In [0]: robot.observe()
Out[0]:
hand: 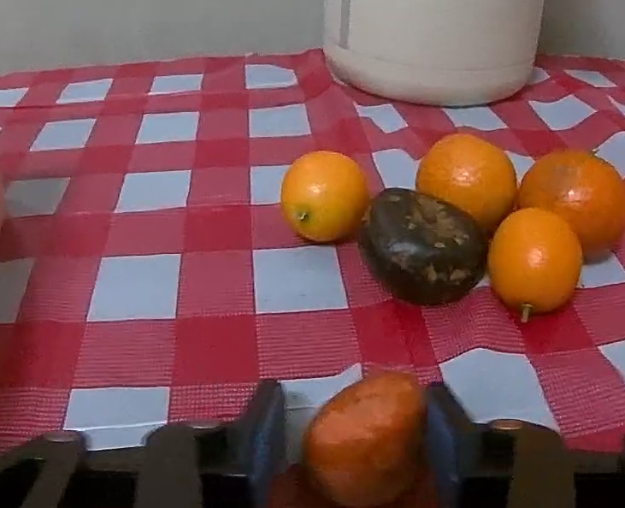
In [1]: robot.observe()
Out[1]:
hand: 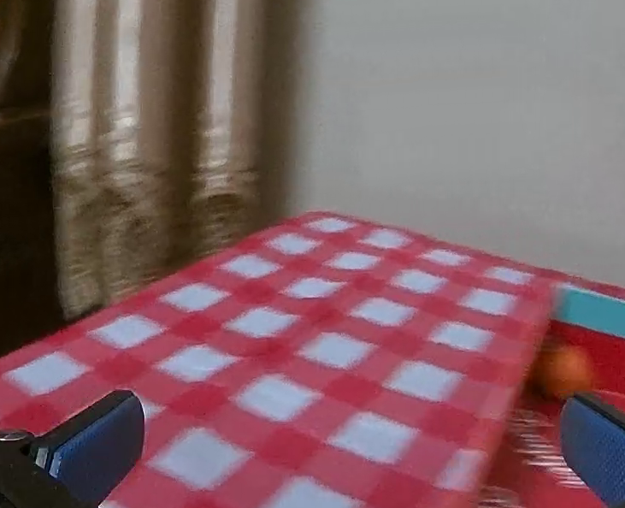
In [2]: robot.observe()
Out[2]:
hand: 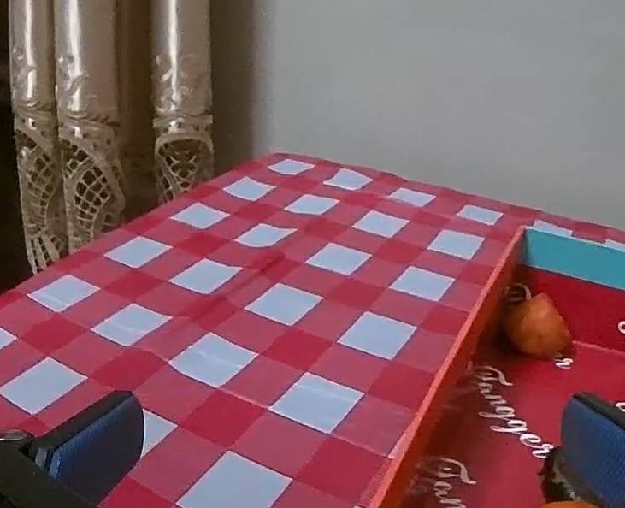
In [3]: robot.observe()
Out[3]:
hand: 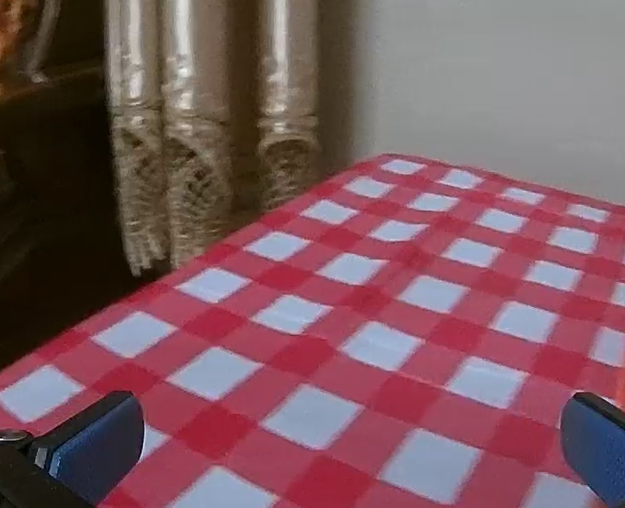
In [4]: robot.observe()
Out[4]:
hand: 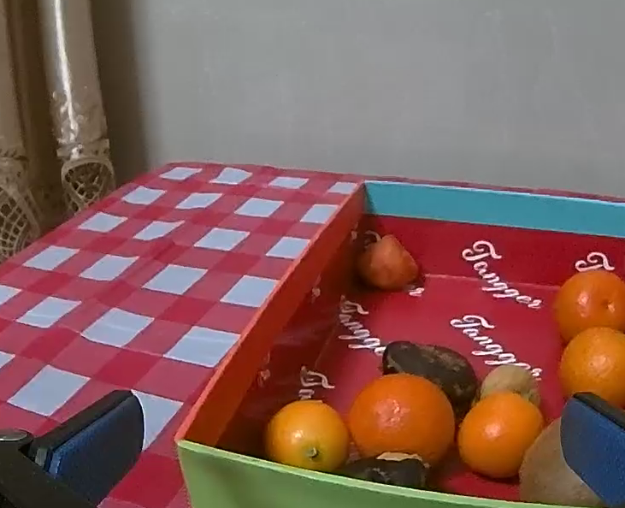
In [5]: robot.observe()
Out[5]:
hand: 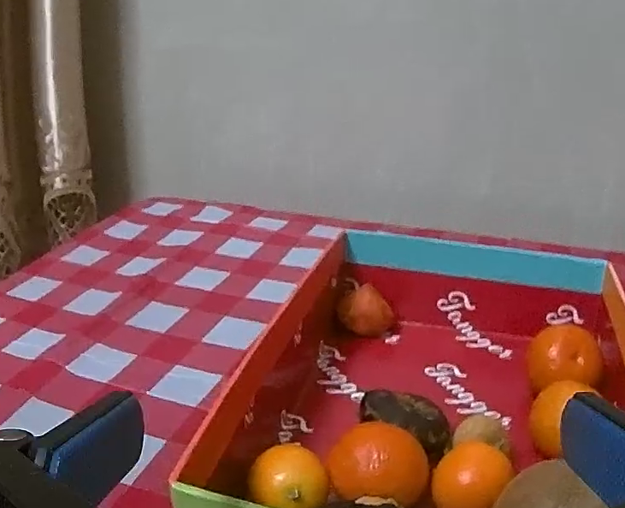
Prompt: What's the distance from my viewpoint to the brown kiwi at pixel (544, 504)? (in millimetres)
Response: ~198 mm

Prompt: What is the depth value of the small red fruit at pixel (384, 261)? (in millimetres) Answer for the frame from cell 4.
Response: ~362 mm

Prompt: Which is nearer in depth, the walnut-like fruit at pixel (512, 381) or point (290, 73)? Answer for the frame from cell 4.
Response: the walnut-like fruit at pixel (512, 381)

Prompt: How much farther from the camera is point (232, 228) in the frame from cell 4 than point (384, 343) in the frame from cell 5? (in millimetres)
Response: 93 mm

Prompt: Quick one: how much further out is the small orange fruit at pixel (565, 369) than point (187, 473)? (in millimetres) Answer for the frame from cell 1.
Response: ~58 mm

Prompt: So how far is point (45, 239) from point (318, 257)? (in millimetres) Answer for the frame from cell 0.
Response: ~106 mm

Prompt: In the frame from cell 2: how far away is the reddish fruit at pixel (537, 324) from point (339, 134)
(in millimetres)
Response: ~353 mm

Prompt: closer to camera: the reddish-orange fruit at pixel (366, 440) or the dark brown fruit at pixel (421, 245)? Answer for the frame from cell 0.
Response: the reddish-orange fruit

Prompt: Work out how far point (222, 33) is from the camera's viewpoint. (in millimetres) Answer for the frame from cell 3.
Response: ~560 mm

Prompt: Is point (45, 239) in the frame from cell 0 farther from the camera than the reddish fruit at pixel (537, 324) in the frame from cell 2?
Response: no

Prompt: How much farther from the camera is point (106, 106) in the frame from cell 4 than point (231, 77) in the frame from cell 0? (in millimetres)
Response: 331 mm

